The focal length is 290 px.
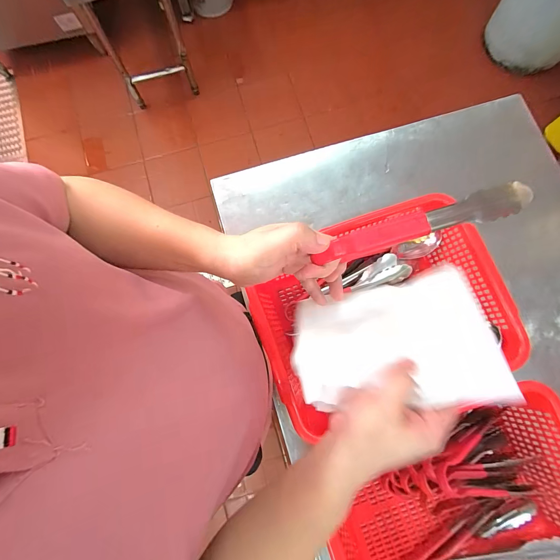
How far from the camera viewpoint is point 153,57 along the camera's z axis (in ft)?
5.180

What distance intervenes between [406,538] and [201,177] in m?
1.737

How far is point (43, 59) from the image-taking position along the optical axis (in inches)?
75.52

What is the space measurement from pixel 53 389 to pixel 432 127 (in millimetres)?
879

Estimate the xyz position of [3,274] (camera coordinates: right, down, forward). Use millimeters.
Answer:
(-164, -3, 173)

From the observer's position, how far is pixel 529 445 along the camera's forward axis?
0.532 metres

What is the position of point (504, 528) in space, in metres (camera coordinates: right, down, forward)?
(0.415, 0.458, 0.537)

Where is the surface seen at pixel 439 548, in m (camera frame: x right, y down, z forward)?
(0.289, 0.487, 0.527)

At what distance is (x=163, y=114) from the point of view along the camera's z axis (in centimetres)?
187.3

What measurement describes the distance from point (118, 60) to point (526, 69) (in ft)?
7.556

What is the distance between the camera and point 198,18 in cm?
202.7

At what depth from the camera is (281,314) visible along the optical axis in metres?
0.617

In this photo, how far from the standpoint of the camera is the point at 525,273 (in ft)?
2.150

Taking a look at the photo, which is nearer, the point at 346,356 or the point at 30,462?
the point at 30,462

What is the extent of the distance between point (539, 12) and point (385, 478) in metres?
2.243

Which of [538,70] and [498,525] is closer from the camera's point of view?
[498,525]

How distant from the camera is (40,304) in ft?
0.597

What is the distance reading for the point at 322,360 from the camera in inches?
12.24

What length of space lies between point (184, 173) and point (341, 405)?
1.716 metres

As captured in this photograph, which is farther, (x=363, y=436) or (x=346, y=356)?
(x=346, y=356)

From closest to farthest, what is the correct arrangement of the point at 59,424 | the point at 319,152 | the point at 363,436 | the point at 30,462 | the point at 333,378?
the point at 30,462, the point at 59,424, the point at 363,436, the point at 333,378, the point at 319,152

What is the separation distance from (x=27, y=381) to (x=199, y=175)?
171.6 centimetres

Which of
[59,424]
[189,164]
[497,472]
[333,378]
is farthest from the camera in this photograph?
[189,164]
